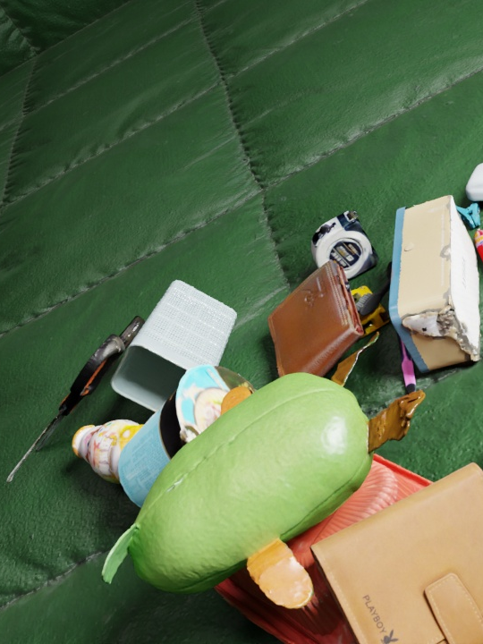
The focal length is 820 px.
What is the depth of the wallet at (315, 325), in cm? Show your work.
Opposite edges: (349, 291), (276, 366)
Real span across the view ≈ 10.4 cm
Apparent span = √((349 − 276)² + (366 − 291)²) = 105 px
Distance = focal length × real span ÷ apparent span = 820 × 10.4 ÷ 105 = 81.2 cm
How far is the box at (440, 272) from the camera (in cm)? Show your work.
Opposite edges: (434, 199), (434, 370)
Real span across the view ≈ 16.2 cm
Apparent span = 370 − 199 = 171 px
Distance = focal length × real span ÷ apparent span = 820 × 16.2 ÷ 171 = 77.7 cm
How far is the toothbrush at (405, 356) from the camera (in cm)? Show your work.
Opposite edges: (390, 264), (412, 392)
Real span across the view ≈ 12.8 cm
Apparent span = √((412 − 390)² + (392 − 264)²) = 130 px
Distance = focal length × real span ÷ apparent span = 820 × 12.8 ÷ 130 = 80.7 cm
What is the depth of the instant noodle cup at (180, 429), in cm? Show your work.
Opposite edges: (230, 370), (122, 488)
Real span across the view ≈ 14.3 cm
Apparent span = √((230 − 122)² + (488 − 370)²) = 160 px
Distance = focal length × real span ÷ apparent span = 820 × 14.3 ÷ 160 = 73.3 cm
